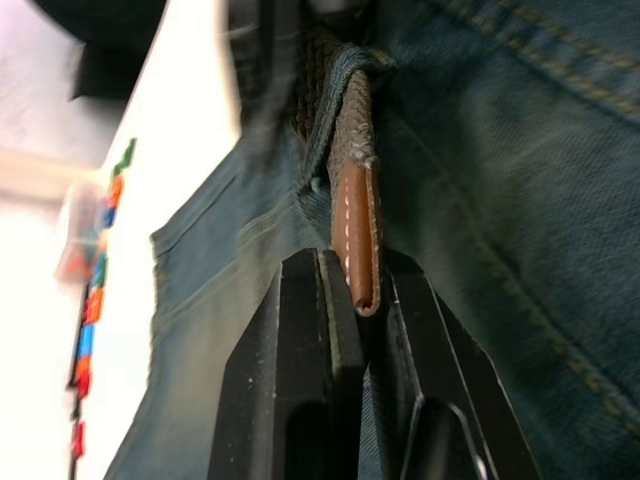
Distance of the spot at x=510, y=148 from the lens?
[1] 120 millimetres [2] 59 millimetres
1
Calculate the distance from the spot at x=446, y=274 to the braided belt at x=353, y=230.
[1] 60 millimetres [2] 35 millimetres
1
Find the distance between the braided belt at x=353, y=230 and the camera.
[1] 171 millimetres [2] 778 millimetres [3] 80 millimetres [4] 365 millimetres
3
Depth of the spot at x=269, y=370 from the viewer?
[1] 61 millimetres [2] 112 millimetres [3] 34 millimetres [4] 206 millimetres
1
